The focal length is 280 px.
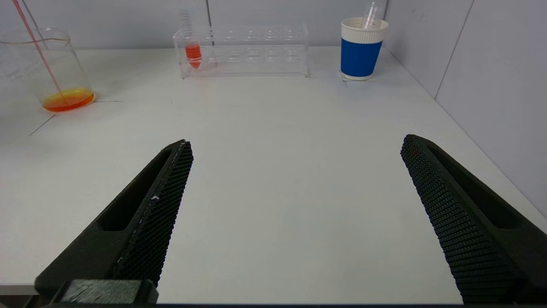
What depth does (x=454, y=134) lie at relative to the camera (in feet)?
1.216

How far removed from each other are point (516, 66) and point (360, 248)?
0.258 metres

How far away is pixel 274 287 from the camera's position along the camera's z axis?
21.3 cm

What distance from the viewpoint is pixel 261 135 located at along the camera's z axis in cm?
37.3

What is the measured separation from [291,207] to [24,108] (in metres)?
0.462

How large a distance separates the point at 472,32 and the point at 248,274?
1.301ft

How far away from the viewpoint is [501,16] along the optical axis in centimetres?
30.9

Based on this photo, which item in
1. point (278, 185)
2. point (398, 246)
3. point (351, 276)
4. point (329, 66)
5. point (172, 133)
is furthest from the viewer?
point (329, 66)

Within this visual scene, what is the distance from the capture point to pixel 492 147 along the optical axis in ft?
1.073

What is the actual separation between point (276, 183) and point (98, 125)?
28.2 cm

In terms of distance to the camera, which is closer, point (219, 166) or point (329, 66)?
point (219, 166)

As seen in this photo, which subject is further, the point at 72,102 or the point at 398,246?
the point at 72,102

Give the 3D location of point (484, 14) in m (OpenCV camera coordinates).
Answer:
(0.253, -0.173, 0.334)

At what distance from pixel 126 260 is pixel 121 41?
0.736 metres

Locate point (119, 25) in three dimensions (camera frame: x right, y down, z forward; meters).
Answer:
(-0.357, -0.304, 0.633)

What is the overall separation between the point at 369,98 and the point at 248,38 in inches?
13.61

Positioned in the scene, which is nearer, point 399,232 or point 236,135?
point 399,232

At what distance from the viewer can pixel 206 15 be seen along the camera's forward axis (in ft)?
2.046

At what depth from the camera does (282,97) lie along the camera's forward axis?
454 mm

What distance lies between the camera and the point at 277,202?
0.924ft

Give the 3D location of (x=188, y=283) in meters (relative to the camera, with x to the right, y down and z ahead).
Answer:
(-0.068, 0.099, 0.217)

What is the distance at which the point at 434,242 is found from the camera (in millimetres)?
243

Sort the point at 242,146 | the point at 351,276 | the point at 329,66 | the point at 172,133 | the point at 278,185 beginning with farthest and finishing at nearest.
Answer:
the point at 329,66 → the point at 172,133 → the point at 242,146 → the point at 278,185 → the point at 351,276
